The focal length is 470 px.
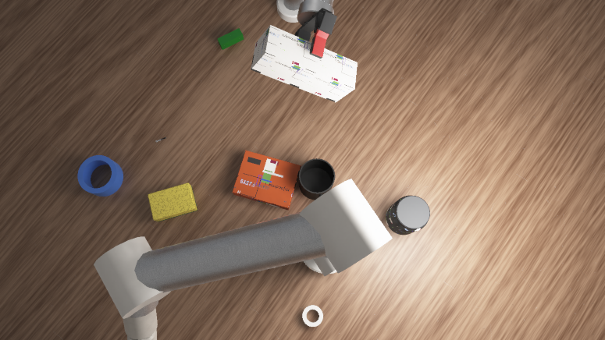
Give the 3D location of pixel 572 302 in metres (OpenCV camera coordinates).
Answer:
(0.678, 0.335, 1.198)

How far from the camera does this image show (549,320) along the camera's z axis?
3.894 feet

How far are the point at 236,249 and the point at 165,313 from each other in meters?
0.497

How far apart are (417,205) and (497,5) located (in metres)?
0.689

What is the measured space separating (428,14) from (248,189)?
0.736 m

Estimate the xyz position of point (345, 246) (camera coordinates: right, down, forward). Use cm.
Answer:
(6.7, 11.9, 73.4)

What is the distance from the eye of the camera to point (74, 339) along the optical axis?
3.784ft

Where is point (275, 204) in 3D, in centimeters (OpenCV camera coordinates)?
(-6.9, 9.0, 120.4)

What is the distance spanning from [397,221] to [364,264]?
0.160 m

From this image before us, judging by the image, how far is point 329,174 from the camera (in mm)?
1240

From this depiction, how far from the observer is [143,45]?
4.407 feet

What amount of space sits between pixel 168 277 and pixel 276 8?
0.879 meters

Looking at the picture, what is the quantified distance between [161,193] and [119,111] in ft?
0.937

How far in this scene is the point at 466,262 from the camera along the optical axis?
121.6 centimetres

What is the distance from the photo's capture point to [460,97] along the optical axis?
4.334 ft

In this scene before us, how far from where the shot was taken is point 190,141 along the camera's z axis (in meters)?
1.279

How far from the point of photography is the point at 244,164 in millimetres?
1225

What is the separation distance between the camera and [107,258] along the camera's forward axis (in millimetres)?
856
